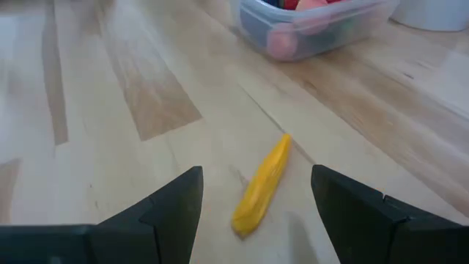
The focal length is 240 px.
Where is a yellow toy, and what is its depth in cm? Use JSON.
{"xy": [251, 209], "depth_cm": 11.8}
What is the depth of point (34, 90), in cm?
20.3
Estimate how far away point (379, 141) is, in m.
0.159
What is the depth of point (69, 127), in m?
0.172
